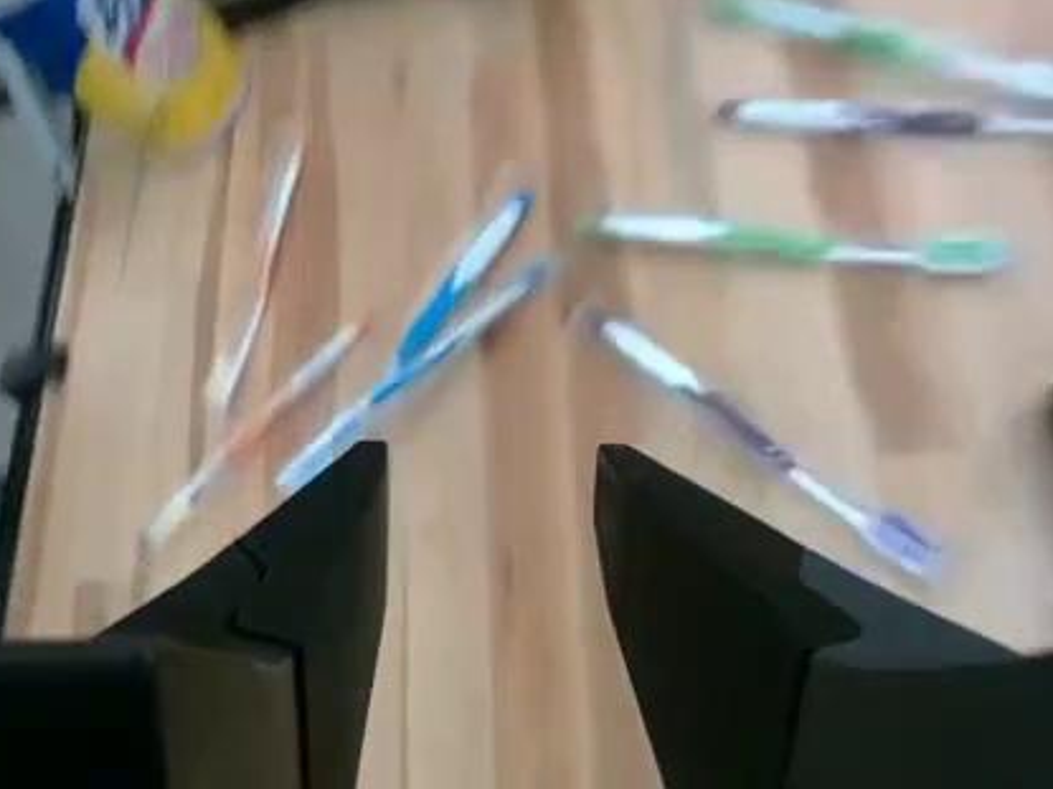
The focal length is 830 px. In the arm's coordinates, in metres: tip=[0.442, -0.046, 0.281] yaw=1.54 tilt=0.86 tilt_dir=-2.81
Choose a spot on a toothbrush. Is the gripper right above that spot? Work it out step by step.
Toothbrush: at (889, 534)
Where the gripper would land: (696, 637)
Gap right in the picture: about 0.083 m
Gap up in the picture: about 0.038 m
Picture right, in the arm's axes = (cos(yaw), sin(yaw)) = (cos(1.54), sin(1.54)) = (0.031, 1.000)
Picture up, in the arm's axes = (-sin(yaw), cos(yaw)) = (-1.000, 0.031)
Move = gap right * picture right + gap up * picture up = 0.083 * (0.031, 1.000) + 0.038 * (-1.000, 0.031) = (-0.035, 0.084) m
Target = tip + move = (0.442, -0.046) + (-0.035, 0.084) = (0.407, 0.038) m
Distance to move = sqrt((-0.035)^2 + 0.084^2) = 0.091 m
Lined up (within 0.02 m)? 0.091 >= 0.02, so no
